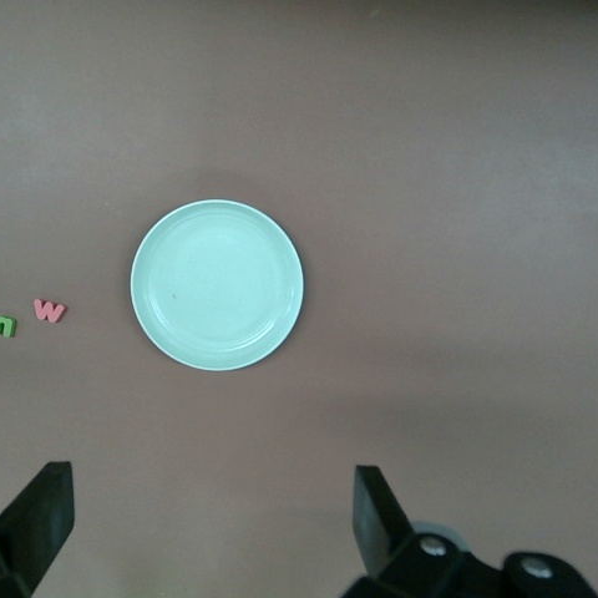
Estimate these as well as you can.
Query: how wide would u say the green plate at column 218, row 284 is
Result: 200 mm.
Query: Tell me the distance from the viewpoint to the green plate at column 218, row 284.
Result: 578 mm.
